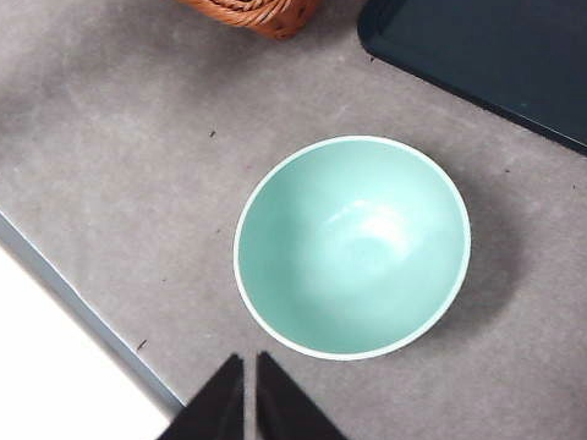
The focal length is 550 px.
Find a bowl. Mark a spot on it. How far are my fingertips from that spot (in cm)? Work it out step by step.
Where the fingertips would meet: pixel (251, 371), depth ≈ 12.3 cm
Bowl: pixel (354, 247), depth ≈ 33.3 cm
Ahead = object depth - fingertip depth = 33.3 - 12.3 = 21.0 cm
Right of the fingertips ≈ 6.4 cm
Down from the fingertips ≈ -2.5 cm
Total distance = √(ahead² + right² + down²) = √(21.0² + 6.4² + (-2.5)²) = 22.1 cm
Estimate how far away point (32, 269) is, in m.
0.431
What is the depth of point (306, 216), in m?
0.335
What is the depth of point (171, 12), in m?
0.459
